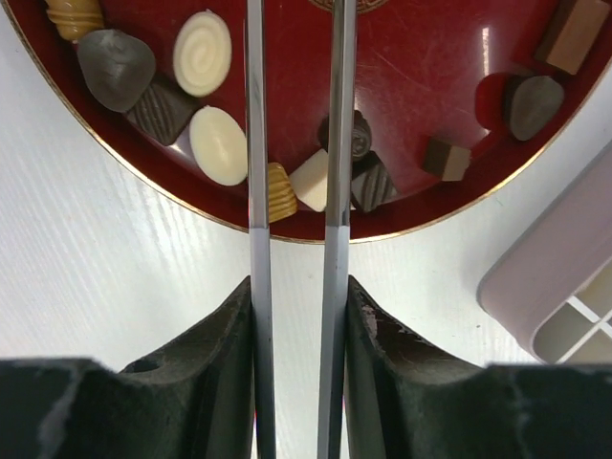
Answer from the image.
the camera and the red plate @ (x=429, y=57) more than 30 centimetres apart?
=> No.
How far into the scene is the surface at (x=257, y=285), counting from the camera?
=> ~11.4 centimetres.
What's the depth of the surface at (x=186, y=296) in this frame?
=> ~25.5 centimetres.
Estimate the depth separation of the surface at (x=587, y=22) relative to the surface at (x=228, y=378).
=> ~13.7 centimetres.
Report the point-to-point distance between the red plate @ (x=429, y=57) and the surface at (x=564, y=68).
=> ~7.3 centimetres.
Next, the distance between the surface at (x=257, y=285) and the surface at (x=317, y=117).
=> ~13.5 centimetres.
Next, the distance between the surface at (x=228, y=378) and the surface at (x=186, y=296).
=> ~18.8 centimetres.
